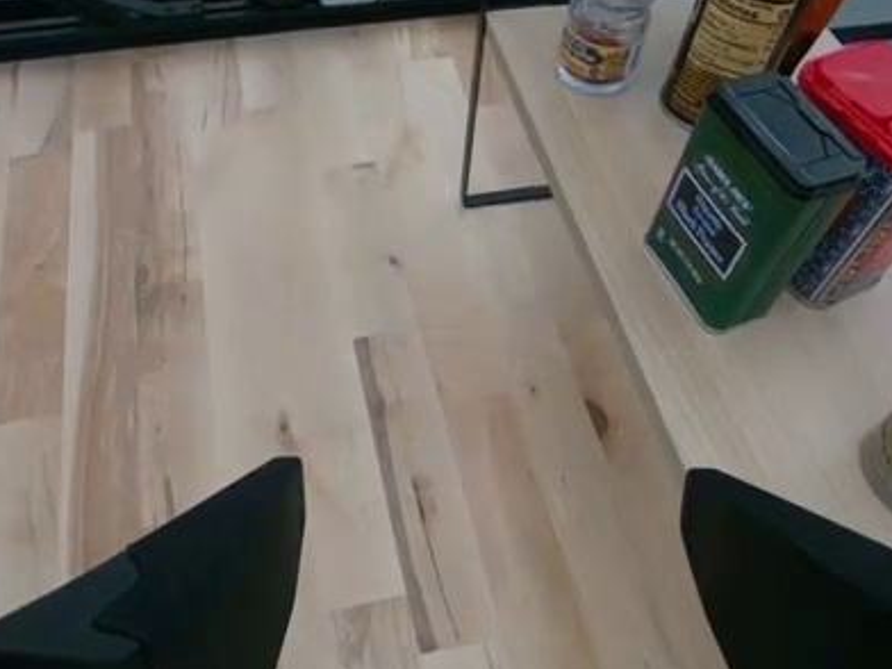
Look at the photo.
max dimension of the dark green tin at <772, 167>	8 cm
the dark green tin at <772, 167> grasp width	6 cm
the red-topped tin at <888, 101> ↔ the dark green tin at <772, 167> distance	6 cm
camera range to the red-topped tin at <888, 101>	26 cm
